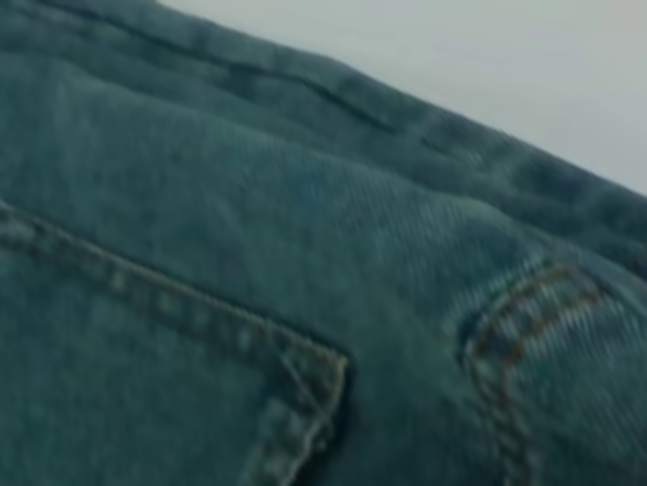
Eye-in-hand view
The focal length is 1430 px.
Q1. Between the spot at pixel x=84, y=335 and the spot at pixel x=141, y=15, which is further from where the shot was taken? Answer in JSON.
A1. {"answer": "spot at pixel x=141, y=15"}

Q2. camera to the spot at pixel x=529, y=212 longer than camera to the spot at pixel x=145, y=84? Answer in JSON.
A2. {"answer": false}

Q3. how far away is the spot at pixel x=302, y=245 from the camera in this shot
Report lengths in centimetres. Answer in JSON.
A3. {"answer_cm": 30.7}

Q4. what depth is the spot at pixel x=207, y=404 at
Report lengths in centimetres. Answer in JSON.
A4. {"answer_cm": 30.0}

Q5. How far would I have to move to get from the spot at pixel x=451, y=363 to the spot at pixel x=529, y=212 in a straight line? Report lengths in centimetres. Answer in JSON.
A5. {"answer_cm": 4.4}

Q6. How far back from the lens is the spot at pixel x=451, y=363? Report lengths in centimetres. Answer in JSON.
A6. {"answer_cm": 27.9}

